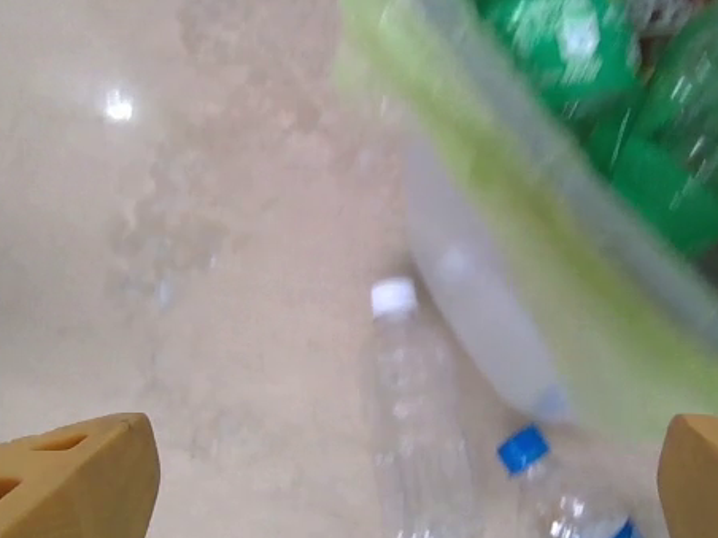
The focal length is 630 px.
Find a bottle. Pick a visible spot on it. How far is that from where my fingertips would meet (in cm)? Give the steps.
Where the fingertips would meet: pixel (409, 443), depth ~ 9.4 cm
Bottle: pixel (431, 507), depth ~ 39.8 cm
Forward = object depth - fingertip depth = 39.8 - 9.4 = 30.4 cm
Right of the fingertips ~ 1.6 cm
Down from the fingertips ~ 15.1 cm
Straight-line distance = sqrt(forward**2 + right**2 + down**2) = sqrt(30.4**2 + 1.6**2 + 15.1**2) = 34.0 cm
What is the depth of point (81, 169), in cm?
49.1
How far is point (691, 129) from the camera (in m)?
0.21
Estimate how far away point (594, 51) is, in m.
0.19
